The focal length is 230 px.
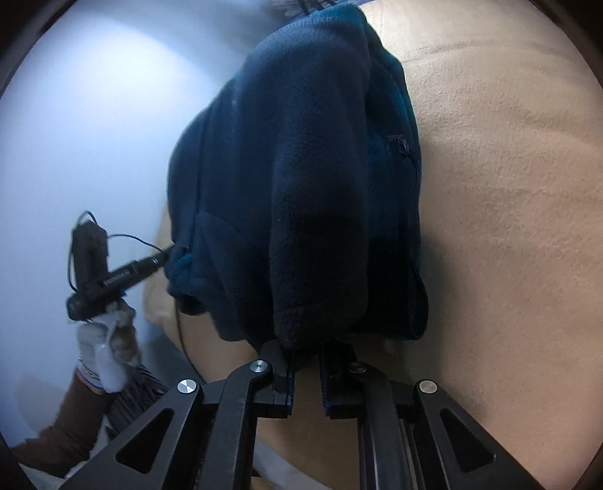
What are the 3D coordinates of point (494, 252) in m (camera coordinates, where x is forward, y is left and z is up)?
(0.090, -0.099, 0.004)

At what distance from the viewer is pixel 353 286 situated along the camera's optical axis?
3.24 inches

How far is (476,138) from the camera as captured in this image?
10.3 centimetres

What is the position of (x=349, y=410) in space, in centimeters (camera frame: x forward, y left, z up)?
(6.4, -1.5, -5.0)

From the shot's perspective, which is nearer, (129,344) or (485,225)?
(485,225)

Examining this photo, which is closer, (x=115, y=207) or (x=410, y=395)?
(x=410, y=395)

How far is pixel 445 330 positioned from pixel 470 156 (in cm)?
10.5

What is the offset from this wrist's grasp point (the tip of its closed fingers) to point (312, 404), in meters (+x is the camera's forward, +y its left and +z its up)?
(0.010, -0.005, -0.064)

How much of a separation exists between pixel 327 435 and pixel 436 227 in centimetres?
14.9

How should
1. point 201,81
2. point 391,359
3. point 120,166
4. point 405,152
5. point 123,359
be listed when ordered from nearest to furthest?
1. point 405,152
2. point 391,359
3. point 123,359
4. point 120,166
5. point 201,81

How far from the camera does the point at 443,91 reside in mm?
123

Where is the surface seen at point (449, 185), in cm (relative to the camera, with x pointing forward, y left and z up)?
(11.3, -8.7, 4.5)

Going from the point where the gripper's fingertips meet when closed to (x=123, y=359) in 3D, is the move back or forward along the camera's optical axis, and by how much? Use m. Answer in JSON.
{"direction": "forward", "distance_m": 0.098}

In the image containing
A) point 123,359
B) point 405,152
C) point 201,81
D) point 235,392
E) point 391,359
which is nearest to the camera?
point 235,392

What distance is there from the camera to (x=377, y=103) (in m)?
0.09

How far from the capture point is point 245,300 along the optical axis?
0.11 metres

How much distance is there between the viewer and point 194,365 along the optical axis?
9.84 inches

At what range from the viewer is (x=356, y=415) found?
64 mm

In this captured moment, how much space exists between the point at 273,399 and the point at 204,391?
0.03 meters

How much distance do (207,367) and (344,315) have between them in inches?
8.56

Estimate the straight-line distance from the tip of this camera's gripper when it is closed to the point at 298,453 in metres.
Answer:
0.11

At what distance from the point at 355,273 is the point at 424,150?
0.11m

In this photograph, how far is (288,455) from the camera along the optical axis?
0.14 meters

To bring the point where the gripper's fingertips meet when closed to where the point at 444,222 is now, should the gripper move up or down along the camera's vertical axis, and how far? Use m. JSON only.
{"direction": "up", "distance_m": 0.058}

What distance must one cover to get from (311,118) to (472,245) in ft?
0.33

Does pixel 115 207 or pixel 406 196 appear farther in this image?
pixel 115 207

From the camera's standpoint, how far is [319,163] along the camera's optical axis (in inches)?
2.87
